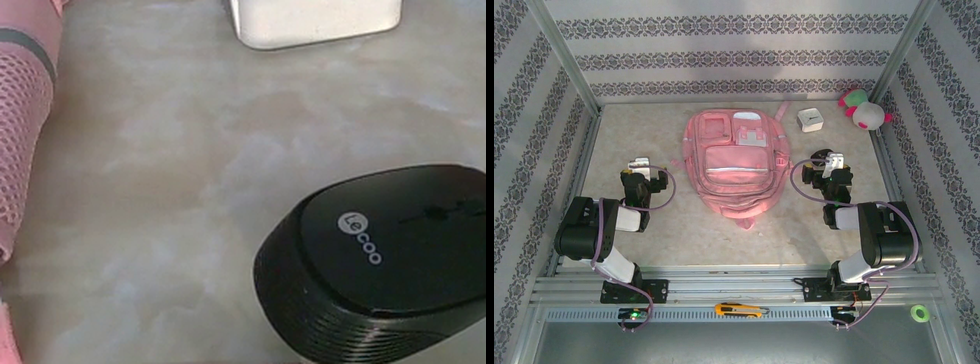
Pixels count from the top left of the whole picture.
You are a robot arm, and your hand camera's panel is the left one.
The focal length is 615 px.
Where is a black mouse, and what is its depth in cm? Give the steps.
Location: (402, 259)
Edge pixels: (357, 178), (438, 340)
Size in the image = √((438 - 357)² + (340 - 178)²) = 181 px
Actual size ≈ 5.7 cm
Depth = focal length · actual size / size in the image = 615 · 5.7 / 181 = 19.4 cm
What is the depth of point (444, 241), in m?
0.187
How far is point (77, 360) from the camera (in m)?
0.187
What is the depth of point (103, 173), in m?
0.242
